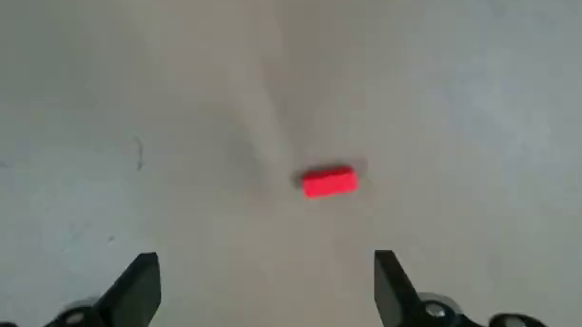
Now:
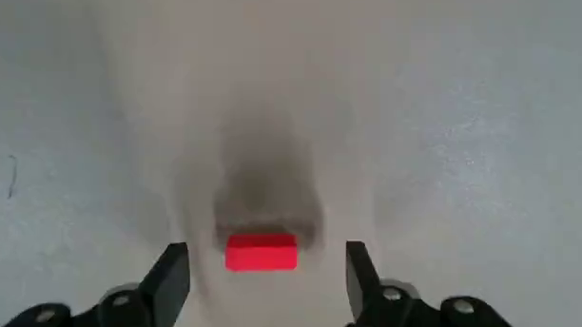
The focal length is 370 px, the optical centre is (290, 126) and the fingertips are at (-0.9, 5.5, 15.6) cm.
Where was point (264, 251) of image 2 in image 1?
[332, 179]
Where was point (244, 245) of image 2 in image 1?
[315, 178]
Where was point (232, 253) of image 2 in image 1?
[307, 184]
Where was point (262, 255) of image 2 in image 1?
[331, 183]
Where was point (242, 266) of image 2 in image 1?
[316, 193]
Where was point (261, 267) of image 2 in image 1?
[331, 192]
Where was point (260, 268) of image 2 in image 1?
[330, 192]
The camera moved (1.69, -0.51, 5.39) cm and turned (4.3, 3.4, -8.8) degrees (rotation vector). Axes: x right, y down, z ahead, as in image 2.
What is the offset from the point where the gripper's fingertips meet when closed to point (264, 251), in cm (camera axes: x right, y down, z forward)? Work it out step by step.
In image 1: (332, 179)
Lens distortion: small
Corrected for the turn = (332, 179) rotated by (-4.3, -3.4, 8.8) degrees = (300, 212)
Shift in y = 212 - 251 = -39 px
Pixels from centre = 212 - 126 = 86 px
Depth = (focal length * move down - pixels from centre * move ahead) / shift = (370 * (-0.51) - 86 * 5.39) / (-39) = (-188.7 - 463.54) / (-39) = -652.24 / (-39) = 16.7 cm
Right of the camera = (x - centre x) * depth / focal length = (264 - 290) * 16.7 / 370 = -1.2 cm
Down from the camera = (y - centre y) * depth / focal length = (251 - 126) * 16.7 / 370 = 5.6 cm
Offset = (right, down, depth) - fingertips = (-1.2, 5.6, 16.7) - (-0.9, 5.5, 15.6) = (-0.3, 0.1, 1.1) cm
Between the fingers? maybe
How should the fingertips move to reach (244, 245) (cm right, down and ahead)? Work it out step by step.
In image 1: (315, 178)
Lens distortion: small
Corrected for the turn = (315, 178) rotated by (-4.3, -3.4, 8.8) degrees = (283, 208)
Shift in x = 283 - 244 = 39 px
Pixels from centre = 283 - 290 = -7 px
Depth = (focal length * move right - pixels from centre * move ahead) / shift = (370 * 1.69 - (-7) * 5.39) / 39 = (625.3 - (-37.73)) / 39 = 663.03 / 39 = 17.0 cm
Right of the camera = (x - centre x) * depth / focal length = (244 - 290) * 17.0 / 370 = -2.1 cm
Down from the camera = (y - centre y) * depth / focal length = (245 - 126) * 17.0 / 370 = 5.5 cm
Offset = (right, down, depth) - fingertips = (-2.1, 5.5, 17.0) - (-0.9, 5.5, 15.6) = (-1.2, 0.0, 1.4) cm
Between the fingers? maybe
